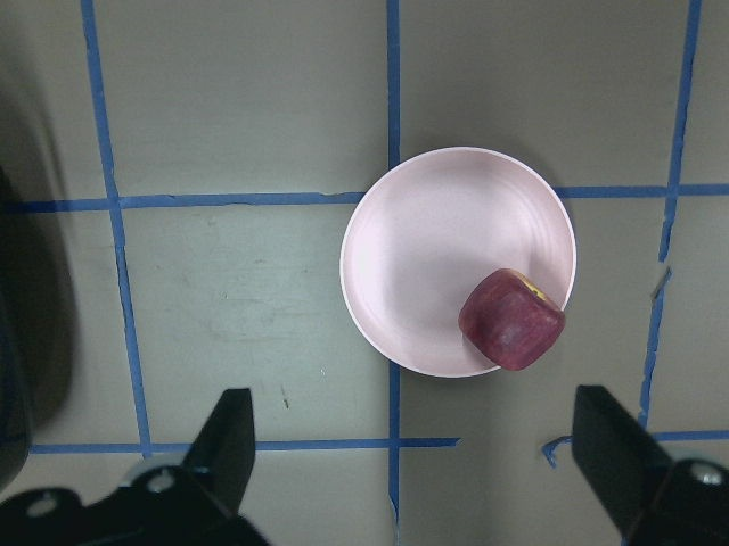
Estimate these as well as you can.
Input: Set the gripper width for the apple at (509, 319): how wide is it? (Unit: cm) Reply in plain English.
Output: For the apple at (509, 319), the width is 7.3 centimetres.
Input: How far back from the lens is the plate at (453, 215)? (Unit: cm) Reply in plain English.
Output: Measured from the camera, the plate at (453, 215) is 45.5 centimetres away.
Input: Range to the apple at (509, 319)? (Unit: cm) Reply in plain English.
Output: The apple at (509, 319) has a depth from the camera of 40.5 centimetres.
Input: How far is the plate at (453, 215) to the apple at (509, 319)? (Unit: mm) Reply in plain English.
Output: distance from the plate at (453, 215) to the apple at (509, 319) is roughly 104 millimetres
